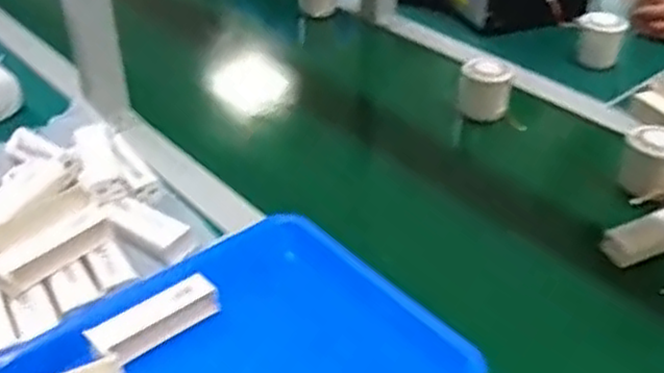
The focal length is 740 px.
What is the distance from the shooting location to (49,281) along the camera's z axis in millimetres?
620

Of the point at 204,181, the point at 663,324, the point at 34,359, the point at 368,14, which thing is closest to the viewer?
the point at 34,359

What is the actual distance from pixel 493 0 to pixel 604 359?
503 millimetres

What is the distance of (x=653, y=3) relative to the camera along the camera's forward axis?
3.295 ft

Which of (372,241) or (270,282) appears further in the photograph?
(372,241)

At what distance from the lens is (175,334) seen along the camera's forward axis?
1.948ft

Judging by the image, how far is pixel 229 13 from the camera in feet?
4.349

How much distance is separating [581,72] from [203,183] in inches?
20.43

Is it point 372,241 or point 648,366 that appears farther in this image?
point 372,241

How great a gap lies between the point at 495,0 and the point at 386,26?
0.161 m

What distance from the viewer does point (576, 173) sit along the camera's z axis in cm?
119.0

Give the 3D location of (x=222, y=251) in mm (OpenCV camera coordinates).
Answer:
(-94, 56, 636)

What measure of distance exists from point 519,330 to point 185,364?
39.8cm

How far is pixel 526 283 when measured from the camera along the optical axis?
0.821m

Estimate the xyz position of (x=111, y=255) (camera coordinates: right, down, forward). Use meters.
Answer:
(-0.192, 0.060, 0.642)

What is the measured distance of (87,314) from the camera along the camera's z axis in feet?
1.912

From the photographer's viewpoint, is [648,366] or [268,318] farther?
[648,366]

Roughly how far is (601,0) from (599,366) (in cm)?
65.5

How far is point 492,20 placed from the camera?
102.5 cm

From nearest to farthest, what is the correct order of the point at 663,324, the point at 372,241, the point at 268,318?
the point at 268,318
the point at 663,324
the point at 372,241

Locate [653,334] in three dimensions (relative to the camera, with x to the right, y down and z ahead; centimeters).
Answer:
(33.3, 15.4, 76.6)

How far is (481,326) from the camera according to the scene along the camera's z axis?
0.838 metres

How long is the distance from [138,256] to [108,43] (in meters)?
0.301
